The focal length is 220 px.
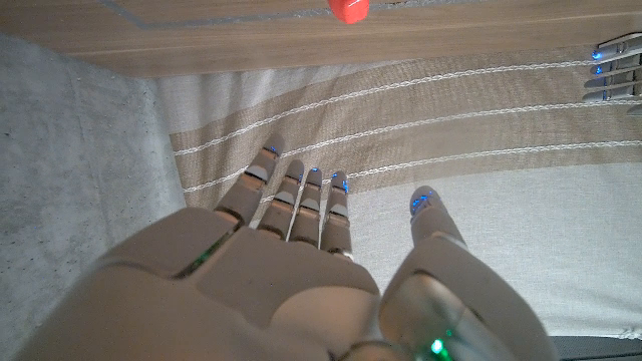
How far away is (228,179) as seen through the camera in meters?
0.705

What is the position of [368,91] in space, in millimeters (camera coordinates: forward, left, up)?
(647, -126, 258)

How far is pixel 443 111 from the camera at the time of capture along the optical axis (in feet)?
2.120

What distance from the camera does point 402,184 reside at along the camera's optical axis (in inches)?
26.98

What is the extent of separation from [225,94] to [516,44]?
2.572 ft

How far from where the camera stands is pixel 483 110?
64.2 centimetres

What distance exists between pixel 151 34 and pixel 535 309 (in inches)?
47.84

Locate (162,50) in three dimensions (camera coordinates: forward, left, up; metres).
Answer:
(0.462, 0.335, 0.262)

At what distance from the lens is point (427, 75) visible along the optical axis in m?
0.634

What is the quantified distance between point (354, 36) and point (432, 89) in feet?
0.989

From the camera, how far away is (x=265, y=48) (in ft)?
1.616

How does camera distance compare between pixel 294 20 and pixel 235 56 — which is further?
pixel 235 56

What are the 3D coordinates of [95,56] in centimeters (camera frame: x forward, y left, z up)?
(46.3, 47.1, 25.1)

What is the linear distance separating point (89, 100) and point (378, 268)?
32.88 inches

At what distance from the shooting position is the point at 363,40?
19.25 inches

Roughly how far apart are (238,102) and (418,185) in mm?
586

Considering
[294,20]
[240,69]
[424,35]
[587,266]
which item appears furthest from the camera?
[587,266]

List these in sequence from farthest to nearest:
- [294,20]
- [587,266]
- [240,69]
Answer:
[587,266]
[240,69]
[294,20]

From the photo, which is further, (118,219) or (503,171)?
(503,171)

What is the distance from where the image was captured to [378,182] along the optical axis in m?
0.688

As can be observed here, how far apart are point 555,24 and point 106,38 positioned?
2.898 feet

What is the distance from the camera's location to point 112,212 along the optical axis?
0.517 meters

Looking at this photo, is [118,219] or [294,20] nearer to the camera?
[294,20]
